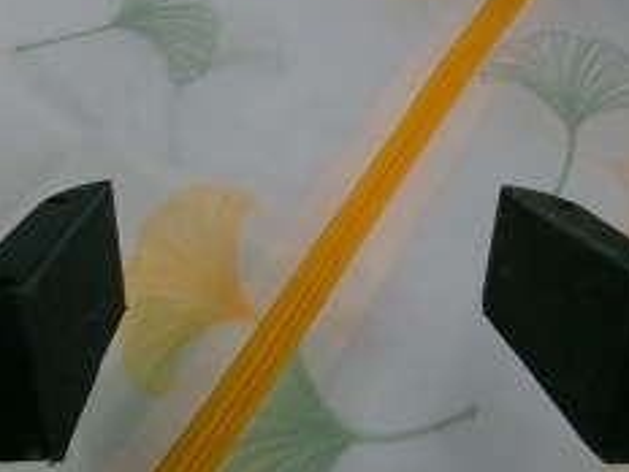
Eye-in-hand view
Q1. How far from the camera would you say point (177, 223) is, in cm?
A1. 14.8cm

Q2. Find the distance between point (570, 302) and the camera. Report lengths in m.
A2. 0.087m

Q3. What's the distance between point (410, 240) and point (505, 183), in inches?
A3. 1.4in

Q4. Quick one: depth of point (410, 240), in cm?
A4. 15.8cm

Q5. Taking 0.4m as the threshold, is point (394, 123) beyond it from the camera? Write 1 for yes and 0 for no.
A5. 0

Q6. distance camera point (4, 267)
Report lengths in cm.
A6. 7.0cm

